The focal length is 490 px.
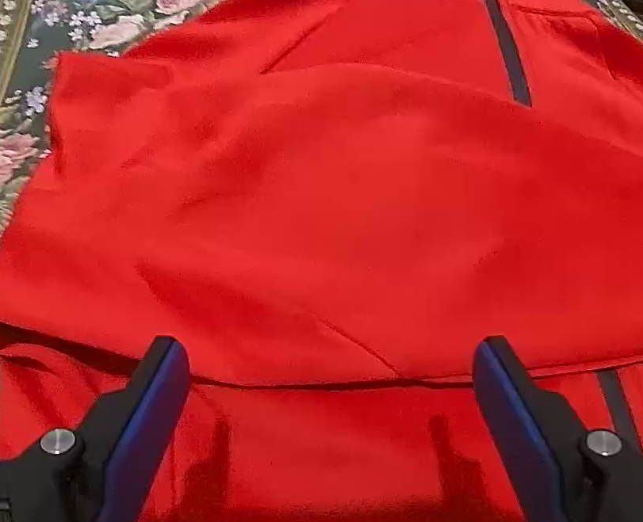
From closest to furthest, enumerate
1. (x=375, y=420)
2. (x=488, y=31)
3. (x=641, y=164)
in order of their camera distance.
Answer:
(x=375, y=420) < (x=641, y=164) < (x=488, y=31)

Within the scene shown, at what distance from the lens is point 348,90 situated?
242 mm

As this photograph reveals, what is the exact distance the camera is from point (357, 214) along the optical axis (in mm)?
217

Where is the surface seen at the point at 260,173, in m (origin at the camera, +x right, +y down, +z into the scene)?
(-0.029, -0.041, 0.227)

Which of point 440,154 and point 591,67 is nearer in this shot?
point 440,154

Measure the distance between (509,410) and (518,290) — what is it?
0.382ft

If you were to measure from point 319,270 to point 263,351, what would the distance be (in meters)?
0.042

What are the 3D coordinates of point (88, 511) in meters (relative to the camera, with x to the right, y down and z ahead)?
(-0.038, 0.042, 0.066)

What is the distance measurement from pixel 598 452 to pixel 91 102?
0.299m

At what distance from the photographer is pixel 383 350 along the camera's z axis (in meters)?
0.186

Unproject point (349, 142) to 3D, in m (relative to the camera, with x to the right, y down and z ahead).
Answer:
(0.013, -0.057, 0.233)

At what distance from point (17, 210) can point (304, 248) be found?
0.152 m

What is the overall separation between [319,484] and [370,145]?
0.154 metres

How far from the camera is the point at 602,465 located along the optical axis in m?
0.068

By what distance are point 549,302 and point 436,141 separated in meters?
0.094

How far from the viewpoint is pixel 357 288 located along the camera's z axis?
0.199 metres

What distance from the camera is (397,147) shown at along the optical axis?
228 mm

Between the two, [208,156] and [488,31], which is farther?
[488,31]

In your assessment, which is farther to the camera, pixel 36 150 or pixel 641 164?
pixel 36 150

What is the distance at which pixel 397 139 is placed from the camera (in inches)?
9.04

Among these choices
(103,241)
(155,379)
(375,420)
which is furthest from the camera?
(103,241)

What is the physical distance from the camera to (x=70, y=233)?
20.9 centimetres

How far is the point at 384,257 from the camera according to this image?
0.206 metres
